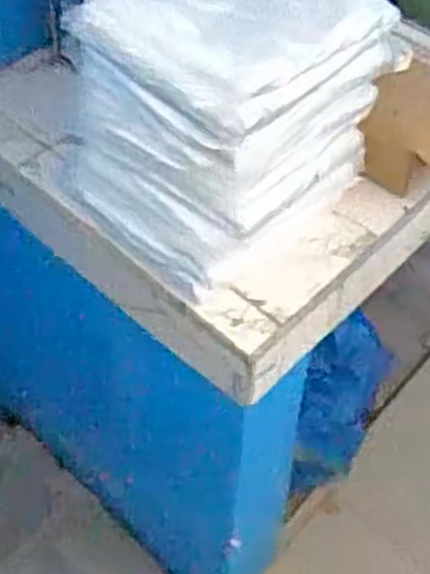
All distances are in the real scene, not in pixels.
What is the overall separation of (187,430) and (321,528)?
0.339m

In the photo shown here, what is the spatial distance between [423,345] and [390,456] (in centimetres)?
26.3

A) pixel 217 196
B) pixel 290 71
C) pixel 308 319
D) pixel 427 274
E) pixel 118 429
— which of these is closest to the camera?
pixel 290 71

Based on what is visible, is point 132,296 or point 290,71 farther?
point 132,296

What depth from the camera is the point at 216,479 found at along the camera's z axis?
1557mm

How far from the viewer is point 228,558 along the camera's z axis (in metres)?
1.557

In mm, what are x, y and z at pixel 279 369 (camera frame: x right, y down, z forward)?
(72, 90, 946)

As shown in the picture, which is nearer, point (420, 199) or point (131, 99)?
point (131, 99)

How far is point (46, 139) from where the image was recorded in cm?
102.2

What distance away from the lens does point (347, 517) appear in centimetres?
168.3

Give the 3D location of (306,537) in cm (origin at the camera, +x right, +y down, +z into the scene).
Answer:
(17.3, 46.7, 164.6)

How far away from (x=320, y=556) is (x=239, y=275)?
3.021ft

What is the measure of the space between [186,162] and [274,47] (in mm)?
150

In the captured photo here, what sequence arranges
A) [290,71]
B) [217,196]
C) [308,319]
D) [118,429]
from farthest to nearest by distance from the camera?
[118,429] > [308,319] > [217,196] > [290,71]

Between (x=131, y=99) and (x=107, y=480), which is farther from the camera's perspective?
(x=107, y=480)

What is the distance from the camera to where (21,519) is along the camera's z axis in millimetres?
1599

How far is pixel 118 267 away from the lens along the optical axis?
1.010 meters

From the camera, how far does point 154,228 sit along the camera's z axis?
92.4cm

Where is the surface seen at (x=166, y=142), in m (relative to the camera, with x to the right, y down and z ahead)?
(-0.050, -0.148, 0.851)

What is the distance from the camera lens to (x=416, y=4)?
1.308 meters

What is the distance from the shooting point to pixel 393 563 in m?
1.664

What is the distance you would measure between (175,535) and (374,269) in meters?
0.780

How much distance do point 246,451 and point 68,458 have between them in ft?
1.072
